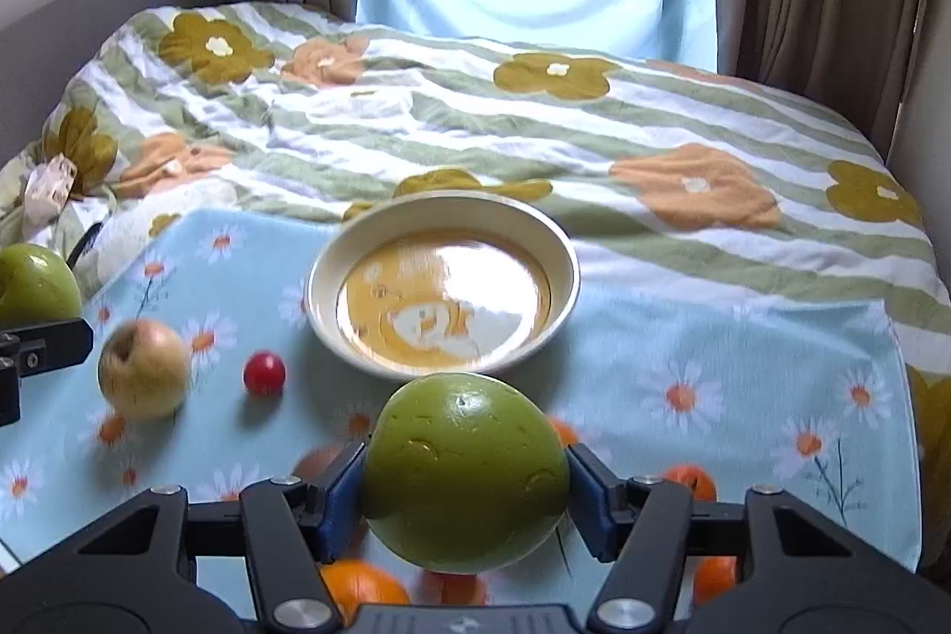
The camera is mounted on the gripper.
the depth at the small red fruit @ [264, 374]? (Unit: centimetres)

Maybe 35.5 cm.

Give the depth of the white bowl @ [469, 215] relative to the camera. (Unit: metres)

That's 0.459 m.

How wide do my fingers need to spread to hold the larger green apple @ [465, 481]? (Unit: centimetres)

Somewhere near 4.5 cm.

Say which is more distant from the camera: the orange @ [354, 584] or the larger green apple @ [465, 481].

The orange, I'd say.

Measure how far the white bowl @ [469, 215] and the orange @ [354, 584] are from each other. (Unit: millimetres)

It's about 317 mm.

